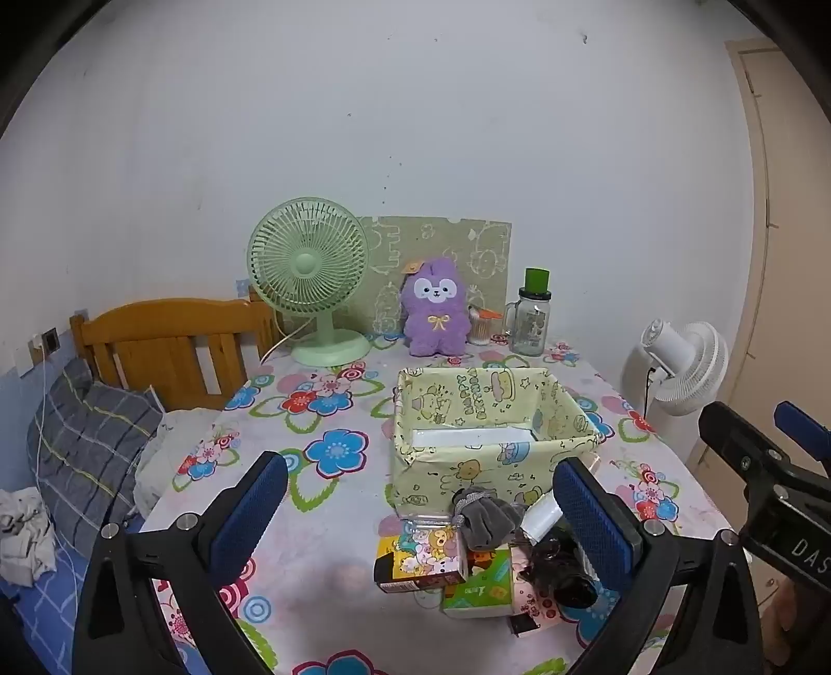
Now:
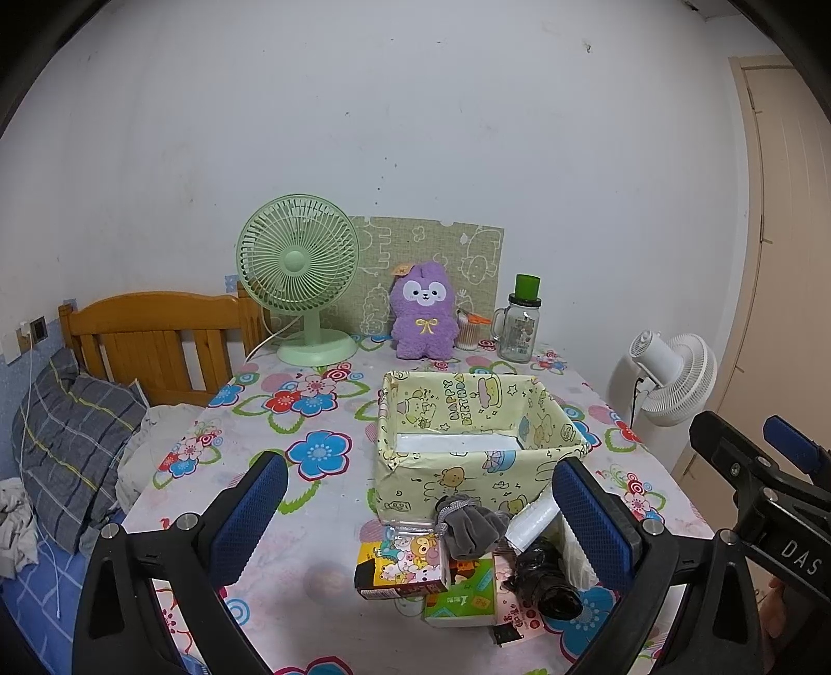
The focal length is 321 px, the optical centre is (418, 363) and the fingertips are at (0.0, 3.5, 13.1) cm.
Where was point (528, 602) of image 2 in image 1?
[545, 592]
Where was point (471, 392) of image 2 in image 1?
[484, 386]
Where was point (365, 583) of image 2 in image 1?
[385, 577]
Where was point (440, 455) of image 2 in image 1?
[456, 449]
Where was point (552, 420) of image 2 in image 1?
[565, 411]
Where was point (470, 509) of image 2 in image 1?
[486, 501]
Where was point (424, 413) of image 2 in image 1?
[439, 408]
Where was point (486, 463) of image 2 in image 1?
[501, 456]
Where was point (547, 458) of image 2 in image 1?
[560, 449]
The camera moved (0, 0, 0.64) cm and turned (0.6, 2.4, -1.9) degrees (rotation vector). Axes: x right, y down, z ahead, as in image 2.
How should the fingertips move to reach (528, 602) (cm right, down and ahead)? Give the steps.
Same point in image 1: (545, 592)
Lens distortion: too large to triangulate
Estimated depth ≈ 19.5 cm
Right of the camera ≈ 9.0 cm
Down from the camera ≈ 19.5 cm
Offset = (right, down, depth) − fingertips = (9.0, 19.5, 19.5) − (0.0, 3.5, 13.1) = (9.0, 16.0, 6.4) cm
Is that point where the fingertips would close? no
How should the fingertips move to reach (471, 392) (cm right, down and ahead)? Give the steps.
Same point in image 1: (484, 386)
Lens distortion: small
Without the rotation = (484, 386) rotated by (-0.6, -2.4, 1.9) degrees = (469, 391)
Disparity in x = 469 − 471 = -2 px, too small to triangulate
Estimated depth ≈ 39.0 cm
Right of the camera = (x − centre x) × depth ÷ focal length = (471 − 418) × 39.0 ÷ 321 = 6.4 cm
Down from the camera = (y − centre y) × depth ÷ focal length = (392 − 363) × 39.0 ÷ 321 = 3.5 cm
Offset = (right, down, depth) − fingertips = (6.4, 3.5, 39.0) − (0.0, 3.5, 13.1) = (6.4, 0.0, 25.9) cm
Is that point where the fingertips would close? no
